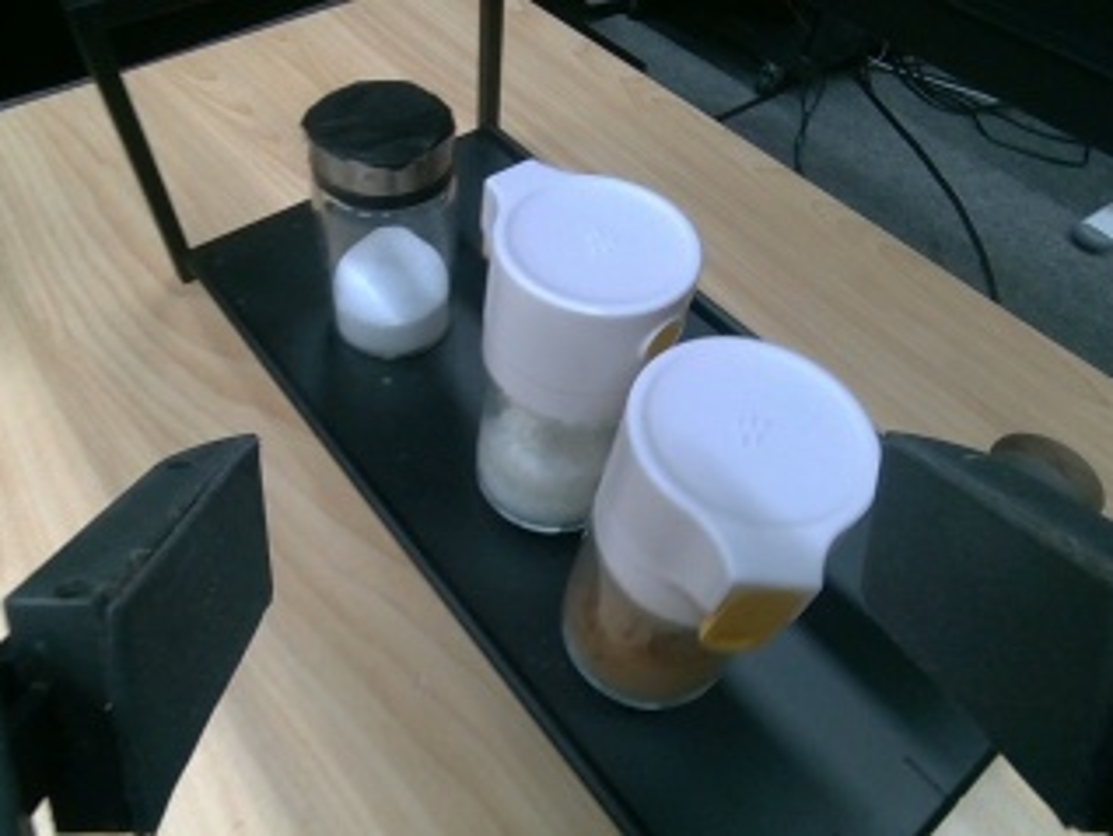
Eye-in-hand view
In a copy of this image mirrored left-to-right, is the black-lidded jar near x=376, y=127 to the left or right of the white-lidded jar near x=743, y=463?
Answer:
right
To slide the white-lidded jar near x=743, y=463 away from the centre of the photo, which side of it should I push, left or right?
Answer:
left
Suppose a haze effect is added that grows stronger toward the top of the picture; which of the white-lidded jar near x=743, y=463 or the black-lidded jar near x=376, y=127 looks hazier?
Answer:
the black-lidded jar
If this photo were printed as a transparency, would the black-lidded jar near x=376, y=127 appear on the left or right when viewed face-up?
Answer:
left
